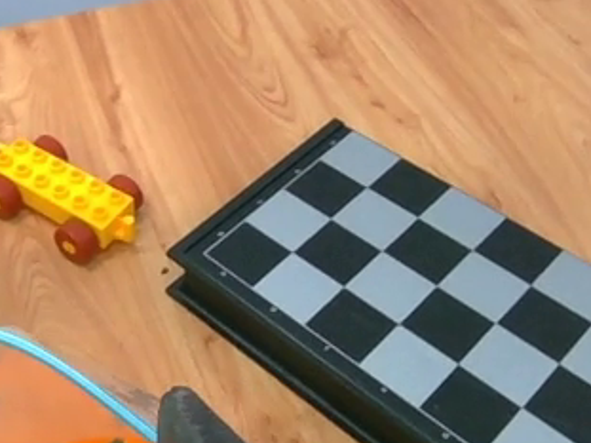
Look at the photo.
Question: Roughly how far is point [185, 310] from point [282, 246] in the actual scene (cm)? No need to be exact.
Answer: Somewhere around 7 centimeters.

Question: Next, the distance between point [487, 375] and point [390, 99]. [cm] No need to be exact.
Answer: Approximately 26 centimeters.

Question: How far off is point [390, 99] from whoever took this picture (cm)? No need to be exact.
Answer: The depth is 64 centimeters.

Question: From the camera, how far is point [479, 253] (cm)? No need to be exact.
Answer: It's roughly 49 centimeters from the lens.

